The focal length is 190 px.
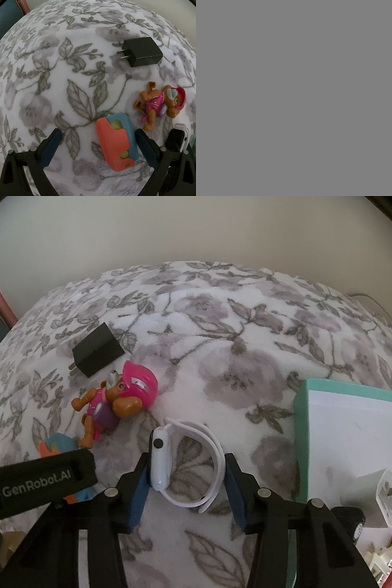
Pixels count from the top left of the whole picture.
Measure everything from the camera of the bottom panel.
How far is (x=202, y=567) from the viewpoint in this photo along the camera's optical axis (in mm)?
83

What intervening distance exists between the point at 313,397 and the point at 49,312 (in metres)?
0.55

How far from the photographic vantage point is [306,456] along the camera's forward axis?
9.1 centimetres

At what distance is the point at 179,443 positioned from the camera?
5.25 inches

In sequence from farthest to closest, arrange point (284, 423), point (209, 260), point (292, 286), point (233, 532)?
point (209, 260)
point (292, 286)
point (284, 423)
point (233, 532)

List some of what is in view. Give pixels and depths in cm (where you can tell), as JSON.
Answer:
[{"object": "white plug adapter", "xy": [383, 497]}, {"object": "white smartwatch", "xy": [183, 464], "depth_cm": 12.5}, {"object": "teal-rimmed white box", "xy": [362, 444]}]

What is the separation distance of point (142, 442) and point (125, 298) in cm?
25.1

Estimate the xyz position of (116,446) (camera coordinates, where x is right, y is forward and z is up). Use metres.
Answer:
(-0.064, 0.136, -0.044)

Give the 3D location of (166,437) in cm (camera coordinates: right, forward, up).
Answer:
(-1.7, 10.4, -2.6)

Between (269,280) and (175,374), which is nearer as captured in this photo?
(175,374)

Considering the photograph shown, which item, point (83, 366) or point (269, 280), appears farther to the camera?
point (269, 280)

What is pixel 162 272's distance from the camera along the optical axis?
30.8 centimetres

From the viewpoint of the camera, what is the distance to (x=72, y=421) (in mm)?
153

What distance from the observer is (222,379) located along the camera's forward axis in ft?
0.52

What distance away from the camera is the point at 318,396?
12.5 centimetres

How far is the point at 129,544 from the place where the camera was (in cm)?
9.3

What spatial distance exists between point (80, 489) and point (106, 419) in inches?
2.89

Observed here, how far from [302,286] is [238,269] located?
11.9 centimetres
